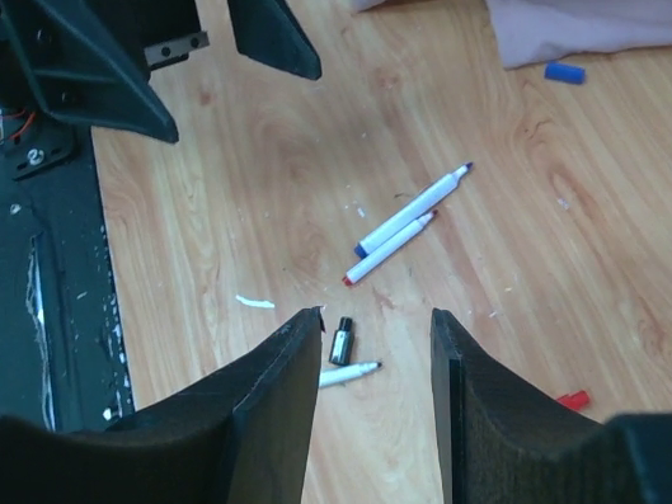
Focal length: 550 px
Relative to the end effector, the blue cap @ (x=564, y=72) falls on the right.
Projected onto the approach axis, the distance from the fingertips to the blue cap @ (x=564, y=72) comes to 11.9 inches.
